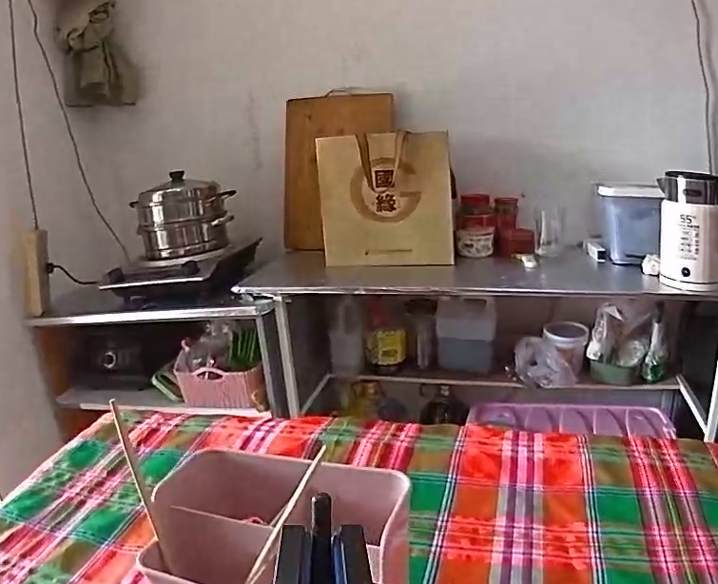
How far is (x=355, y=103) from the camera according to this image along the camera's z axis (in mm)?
1571

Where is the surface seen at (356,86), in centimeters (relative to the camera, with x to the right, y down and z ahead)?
(0.0, -58.7, 159.1)

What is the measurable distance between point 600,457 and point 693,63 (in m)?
1.33

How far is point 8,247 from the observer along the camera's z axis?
136.1 cm

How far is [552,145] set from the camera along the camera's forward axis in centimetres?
150.5

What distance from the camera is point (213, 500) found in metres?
0.36

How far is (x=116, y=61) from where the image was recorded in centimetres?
167.0

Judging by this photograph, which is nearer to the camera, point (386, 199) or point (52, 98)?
point (386, 199)

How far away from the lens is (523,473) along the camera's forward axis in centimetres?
54.7

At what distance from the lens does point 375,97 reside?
155.5 cm

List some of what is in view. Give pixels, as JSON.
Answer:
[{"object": "organizer", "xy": [384, 509]}]

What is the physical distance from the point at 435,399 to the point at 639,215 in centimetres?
77.7

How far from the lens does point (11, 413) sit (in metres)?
1.36

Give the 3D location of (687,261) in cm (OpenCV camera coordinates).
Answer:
(67.5, -9.0, 107.4)

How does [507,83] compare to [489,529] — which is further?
[507,83]

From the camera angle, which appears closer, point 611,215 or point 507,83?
point 611,215

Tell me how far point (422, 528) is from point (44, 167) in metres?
1.50

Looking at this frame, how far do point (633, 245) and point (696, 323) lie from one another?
306 mm
